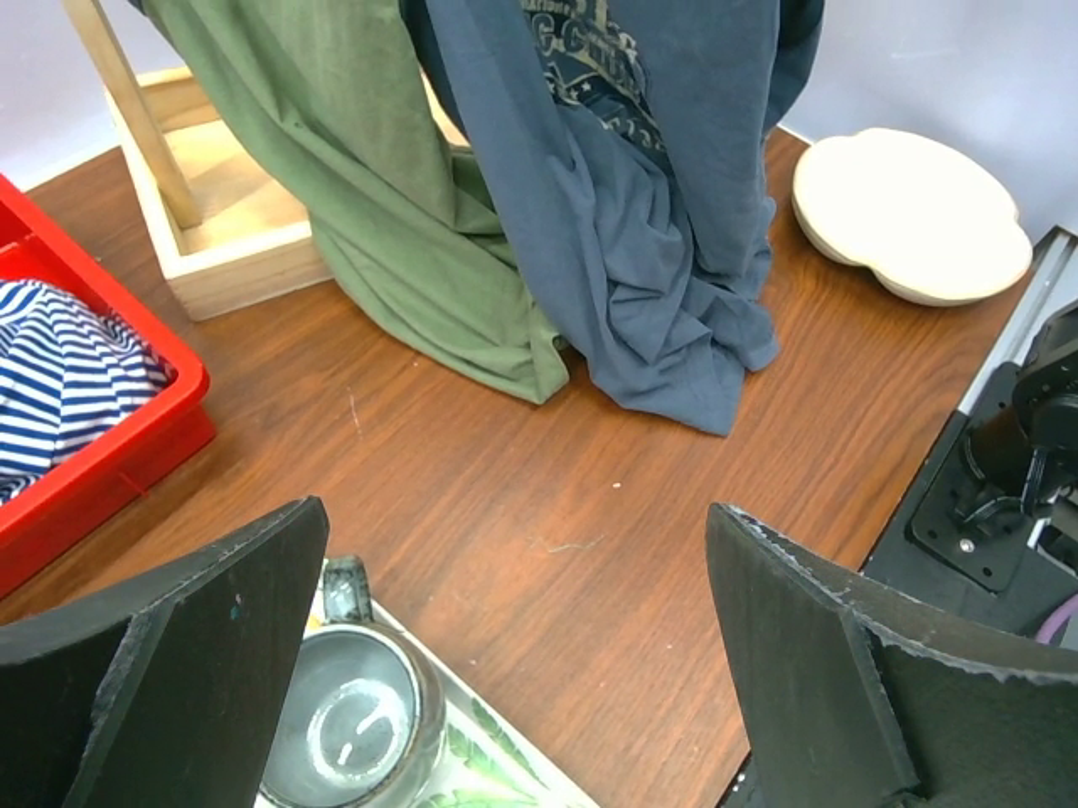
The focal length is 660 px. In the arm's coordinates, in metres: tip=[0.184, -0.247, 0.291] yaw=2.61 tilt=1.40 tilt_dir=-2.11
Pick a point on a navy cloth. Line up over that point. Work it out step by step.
Navy cloth: at (615, 118)
Where the gripper would land: (503, 701)
Offset right in the picture: about 0.062 m
Offset up in the picture: about 0.325 m
Picture right, in the arm's axes = (cos(yaw), sin(yaw)) = (cos(2.61), sin(2.61)) = (-0.862, 0.507)
Picture up, in the arm's axes = (-sin(yaw), cos(yaw)) = (-0.507, -0.862)
Move = offset right * picture right + offset up * picture up = 0.062 * (-0.862, 0.507) + 0.325 * (-0.507, -0.862) = (-0.218, -0.249) m
New position = tip + move = (0.184, -0.247) + (-0.218, -0.249) = (-0.034, -0.496) m
Length of the move = sqrt((-0.218)^2 + (-0.249)^2) = 0.331 m
Lined up already (within 0.02 m)? 0.331 >= 0.02, so no
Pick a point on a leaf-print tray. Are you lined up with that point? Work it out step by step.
Leaf-print tray: at (492, 766)
Where the gripper would land: (503, 701)
Offset right in the picture: about -0.005 m
Offset up in the picture: about -0.035 m
Picture right, in the arm's axes = (cos(yaw), sin(yaw)) = (cos(2.61), sin(2.61)) = (-0.862, 0.507)
Picture up, in the arm's axes = (-sin(yaw), cos(yaw)) = (-0.507, -0.862)
Move = offset right * picture right + offset up * picture up = -0.005 * (-0.862, 0.507) + (-0.035) * (-0.507, -0.862) = (0.022, 0.028) m
New position = tip + move = (0.184, -0.247) + (0.022, 0.028) = (0.206, -0.219) m
Length of the move = sqrt(0.022^2 + 0.028^2) = 0.036 m
Lined up (within 0.02 m)? 0.036 >= 0.02, so no
